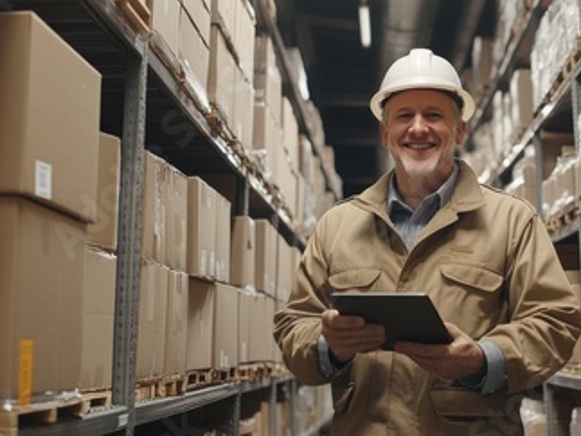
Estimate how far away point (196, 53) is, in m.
3.961
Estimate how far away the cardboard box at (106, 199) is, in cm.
294.5
